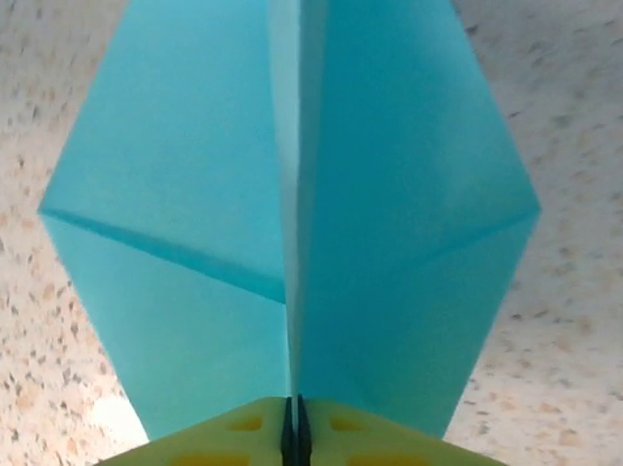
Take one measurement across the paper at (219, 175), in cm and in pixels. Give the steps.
True size ~ 8.3 cm
Edges: (52, 178), (523, 171)
Apparent size = sqrt((523 - 52)**2 + (178 - 171)**2) = 471 px
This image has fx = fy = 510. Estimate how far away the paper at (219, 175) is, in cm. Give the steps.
Distance from the camera = focal length * true size / apparent size = 510 * 8.3 / 471 = 9.0 cm
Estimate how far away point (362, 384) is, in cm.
9.4
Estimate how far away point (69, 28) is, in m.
0.148
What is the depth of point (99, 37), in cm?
14.6
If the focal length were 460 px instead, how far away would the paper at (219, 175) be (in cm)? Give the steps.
Distance from the camera = focal length * true size / apparent size = 460 * 8.3 / 471 = 8.1 cm
